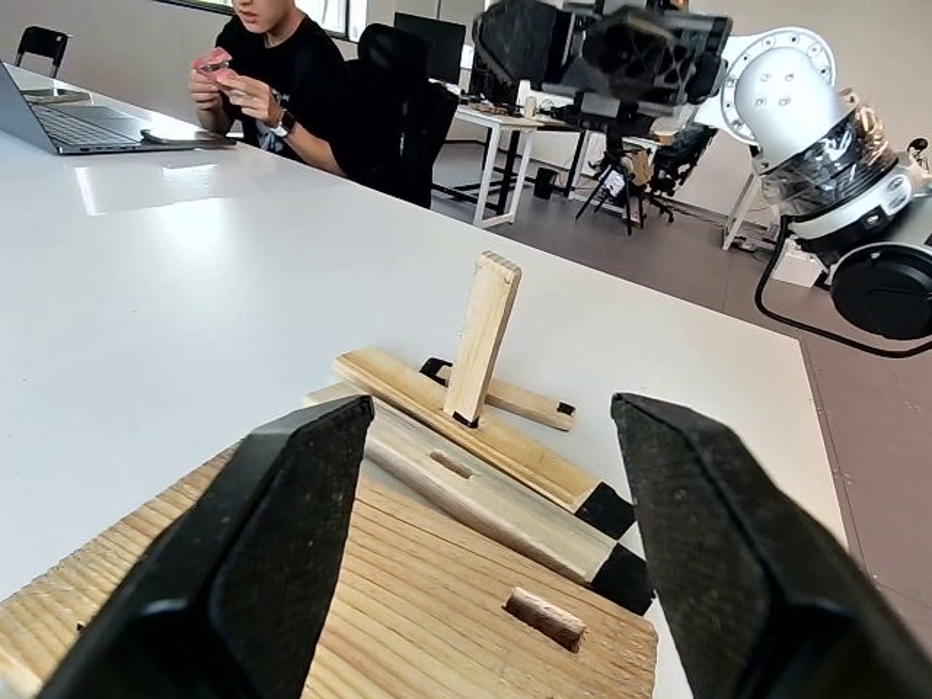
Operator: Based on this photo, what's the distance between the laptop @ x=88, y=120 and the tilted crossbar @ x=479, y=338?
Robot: 94.5 centimetres
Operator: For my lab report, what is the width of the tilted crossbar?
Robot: 2.5 centimetres
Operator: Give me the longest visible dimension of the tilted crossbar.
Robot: 11.0 centimetres
